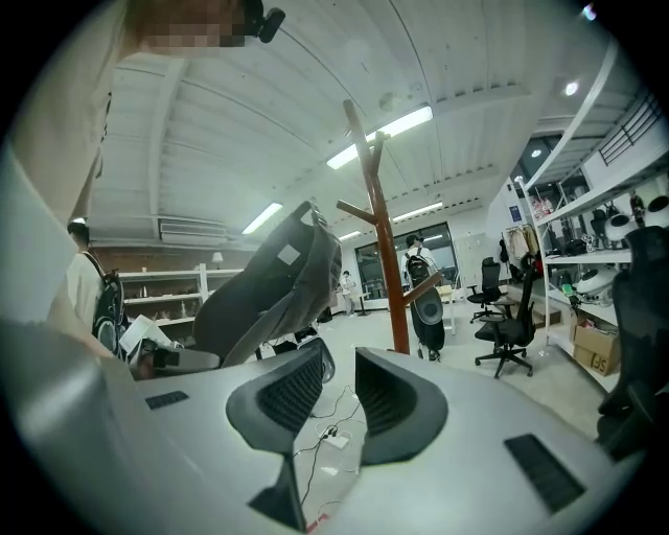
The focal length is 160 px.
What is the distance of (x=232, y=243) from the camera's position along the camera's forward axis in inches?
130.41

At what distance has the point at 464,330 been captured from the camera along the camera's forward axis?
2.237 metres

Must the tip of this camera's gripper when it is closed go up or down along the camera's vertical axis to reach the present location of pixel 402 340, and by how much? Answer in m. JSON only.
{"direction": "down", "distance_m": 0.088}

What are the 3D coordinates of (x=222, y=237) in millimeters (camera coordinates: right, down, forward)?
(-2500, -702, 2871)

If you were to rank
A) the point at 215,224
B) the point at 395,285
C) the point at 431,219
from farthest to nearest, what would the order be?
1. the point at 431,219
2. the point at 215,224
3. the point at 395,285

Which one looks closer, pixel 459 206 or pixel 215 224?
pixel 215 224

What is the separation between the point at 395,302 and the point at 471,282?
477.1 cm

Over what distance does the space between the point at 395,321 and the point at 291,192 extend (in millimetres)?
2698

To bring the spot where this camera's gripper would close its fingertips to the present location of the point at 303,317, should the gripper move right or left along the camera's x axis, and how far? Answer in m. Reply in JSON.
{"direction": "left", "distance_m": 0.037}

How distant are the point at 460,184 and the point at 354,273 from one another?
4.074 metres

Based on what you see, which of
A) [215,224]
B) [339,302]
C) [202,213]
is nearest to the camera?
[202,213]

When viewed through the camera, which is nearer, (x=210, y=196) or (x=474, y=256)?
(x=210, y=196)

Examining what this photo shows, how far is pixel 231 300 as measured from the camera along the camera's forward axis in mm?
189

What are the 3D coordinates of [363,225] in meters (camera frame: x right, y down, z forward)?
(0.687, -1.309, 4.407)

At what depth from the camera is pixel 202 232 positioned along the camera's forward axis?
2.484m

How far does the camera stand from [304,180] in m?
2.206

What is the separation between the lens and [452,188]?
2.694m

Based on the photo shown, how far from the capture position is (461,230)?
3949 mm

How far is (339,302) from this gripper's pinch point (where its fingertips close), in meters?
5.981

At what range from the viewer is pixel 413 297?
28.1 centimetres

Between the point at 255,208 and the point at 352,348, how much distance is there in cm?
329.0

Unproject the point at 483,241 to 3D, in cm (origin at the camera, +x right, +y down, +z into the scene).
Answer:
(389.1, -77.8, 334.3)

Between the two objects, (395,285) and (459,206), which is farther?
(459,206)

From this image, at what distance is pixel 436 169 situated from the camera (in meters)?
2.293

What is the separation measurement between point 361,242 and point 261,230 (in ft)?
10.595

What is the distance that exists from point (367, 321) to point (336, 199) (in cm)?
335.2

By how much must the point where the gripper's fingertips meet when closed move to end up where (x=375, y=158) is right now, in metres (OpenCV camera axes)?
(0.081, -0.282, 0.171)
